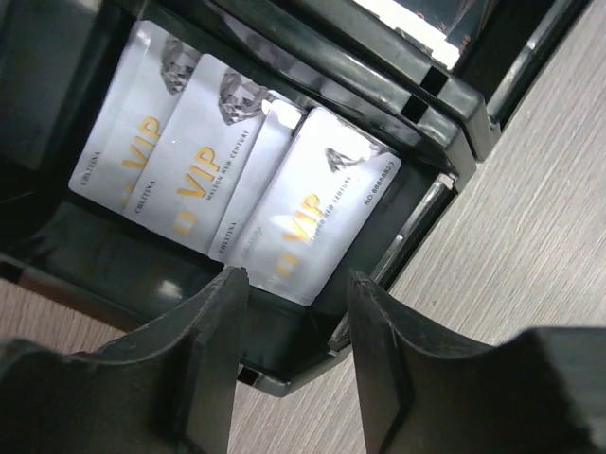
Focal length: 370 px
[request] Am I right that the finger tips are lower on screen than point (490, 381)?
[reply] no
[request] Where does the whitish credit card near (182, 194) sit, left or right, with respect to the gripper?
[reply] left
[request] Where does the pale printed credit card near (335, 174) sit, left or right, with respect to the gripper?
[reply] right
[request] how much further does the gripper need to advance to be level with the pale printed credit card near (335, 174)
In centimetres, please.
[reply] about 5.5 centimetres
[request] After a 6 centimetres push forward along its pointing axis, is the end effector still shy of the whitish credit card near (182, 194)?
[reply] no
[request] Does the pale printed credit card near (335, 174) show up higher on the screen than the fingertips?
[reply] yes
